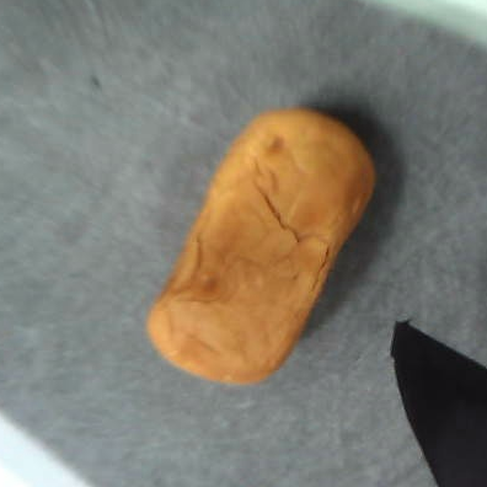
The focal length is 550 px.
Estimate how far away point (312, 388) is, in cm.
20.0
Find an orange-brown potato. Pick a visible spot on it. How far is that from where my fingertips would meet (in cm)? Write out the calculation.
Where the fingertips would meet: at (195, 344), depth: about 12.3 cm
Orange-brown potato: at (288, 194), depth: about 16.1 cm
Forward = object depth - fingertip depth = 16.1 - 12.3 = 3.8 cm
Right of the fingertips: about 2.7 cm
Down from the fingertips: about -3.4 cm
Straight-line distance = sqrt(forward^2 + right^2 + down^2) = sqrt(3.8^2 + 2.7^2 + (-3.4)^2) = 5.8 cm
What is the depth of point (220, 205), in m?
0.167
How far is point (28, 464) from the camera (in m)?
0.234
